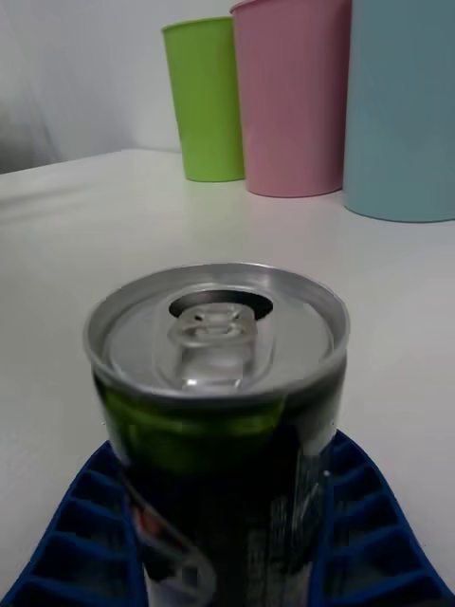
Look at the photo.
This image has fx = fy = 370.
From this vantage point, how far off is point <300, 150>? Roughly is fine. Say it as you would aloud.
forty-seven centimetres
Estimate the depth separation of point <73, 111> relative to point <251, 231>. Roughly is fine. Say it as you would aloud.
eighty-four centimetres
What distance separates point <22, 53> from the camera? Roughly is fine. Say it as you would aloud.
one hundred thirty-six centimetres
Tell me: point <404, 350> or point <154, 227>, which is nearer the camera?
point <404, 350>
If I'm looking through this camera, how far away is point <409, 78>? Roughly is fine. Say it as you would aloud.
thirty-three centimetres
